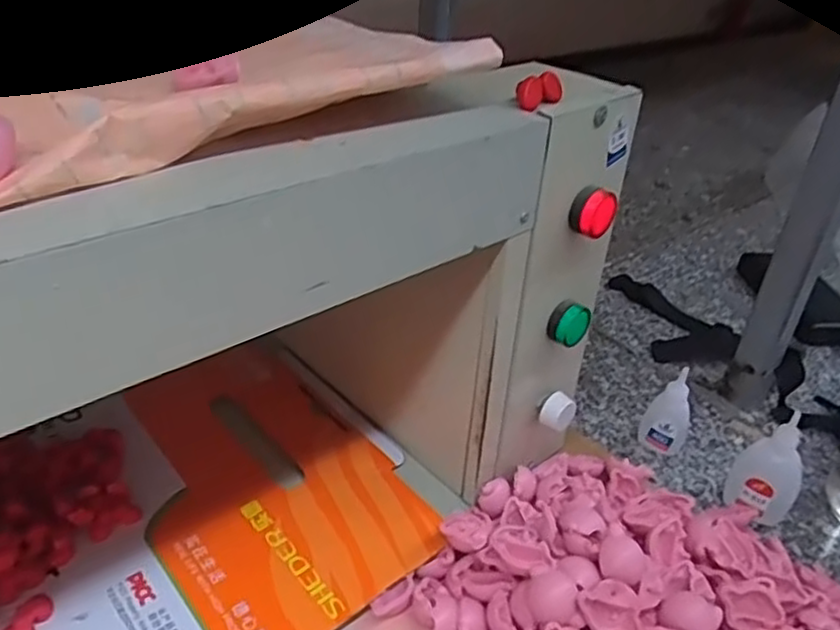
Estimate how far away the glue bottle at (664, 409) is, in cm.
55.8
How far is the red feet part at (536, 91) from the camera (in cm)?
35.7
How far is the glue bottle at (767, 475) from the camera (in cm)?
50.6
